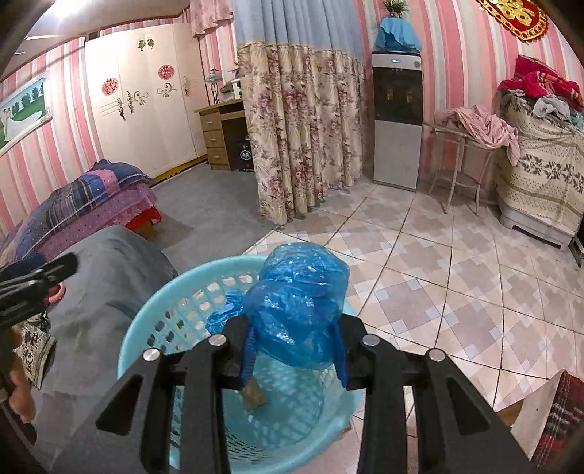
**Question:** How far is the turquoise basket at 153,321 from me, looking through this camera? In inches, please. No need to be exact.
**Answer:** 9 in

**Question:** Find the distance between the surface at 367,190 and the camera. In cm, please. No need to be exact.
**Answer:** 154 cm

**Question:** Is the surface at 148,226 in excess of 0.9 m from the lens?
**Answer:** yes

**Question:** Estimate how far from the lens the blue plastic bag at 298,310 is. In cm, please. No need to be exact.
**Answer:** 9 cm

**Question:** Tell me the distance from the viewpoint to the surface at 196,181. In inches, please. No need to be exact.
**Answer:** 86 in

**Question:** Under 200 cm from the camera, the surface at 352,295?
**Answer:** yes

